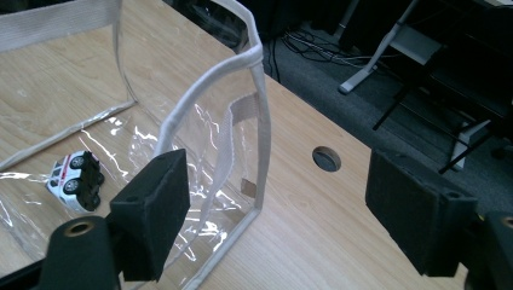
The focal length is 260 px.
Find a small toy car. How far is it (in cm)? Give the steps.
Location: (78, 178)
Endpoints: (67, 206), (90, 152)
Size in pixels = √((90 − 67)² + (206 − 152)²) = 59 px
True size ≈ 6.0 cm
Depth = focal length × true size / size in pixels = 260 × 6.0 / 59 = 26.4 cm
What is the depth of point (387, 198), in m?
0.086
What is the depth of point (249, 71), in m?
0.176
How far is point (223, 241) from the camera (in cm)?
29.7
